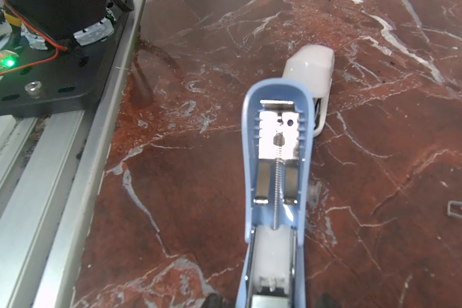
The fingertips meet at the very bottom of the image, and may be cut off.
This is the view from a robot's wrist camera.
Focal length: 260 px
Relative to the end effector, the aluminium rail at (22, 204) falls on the left.
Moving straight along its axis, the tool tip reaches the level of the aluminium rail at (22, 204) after 49 millimetres.
